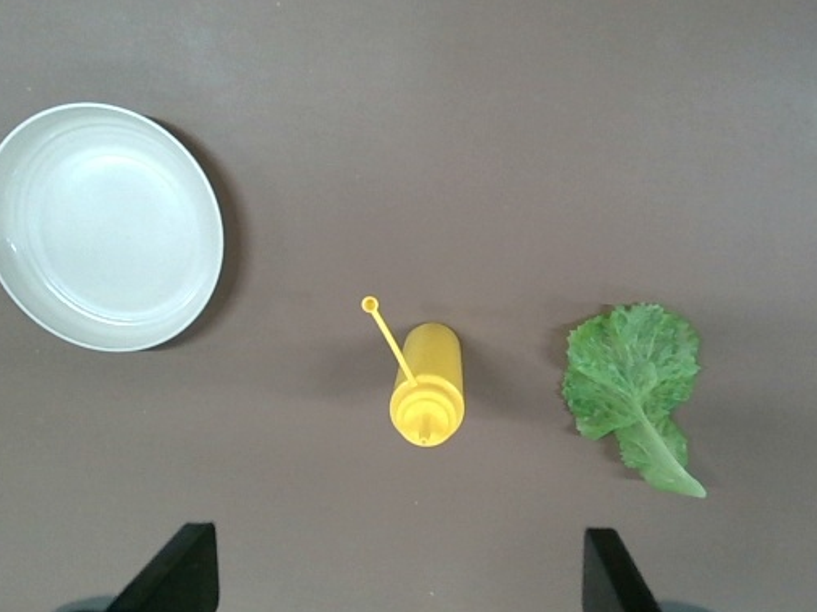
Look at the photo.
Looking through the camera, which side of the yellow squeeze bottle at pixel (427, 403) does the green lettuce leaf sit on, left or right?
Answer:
right
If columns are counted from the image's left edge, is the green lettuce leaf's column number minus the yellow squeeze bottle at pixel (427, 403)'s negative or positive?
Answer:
positive
